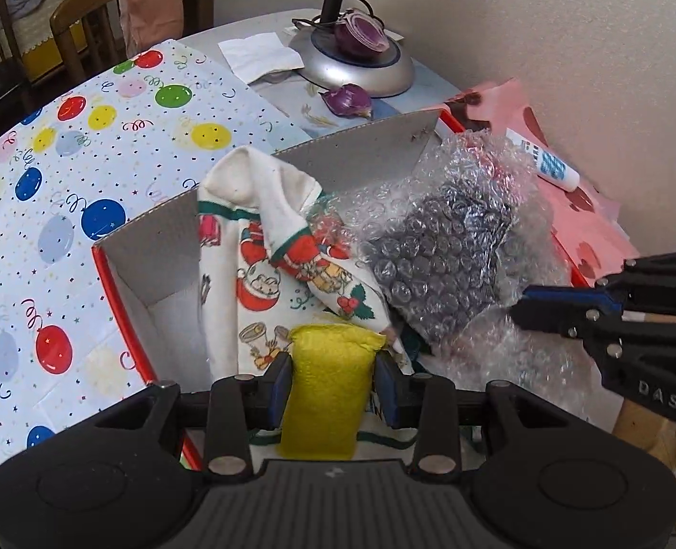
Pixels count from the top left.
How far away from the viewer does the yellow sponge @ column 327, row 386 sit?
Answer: 0.148 m
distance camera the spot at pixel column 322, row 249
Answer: 0.161 m
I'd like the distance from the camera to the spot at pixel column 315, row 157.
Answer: 0.241 m
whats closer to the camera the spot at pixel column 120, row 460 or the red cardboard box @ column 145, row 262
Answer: The spot at pixel column 120, row 460
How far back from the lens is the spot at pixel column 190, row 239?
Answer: 0.228 m
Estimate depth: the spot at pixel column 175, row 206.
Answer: 0.192 m
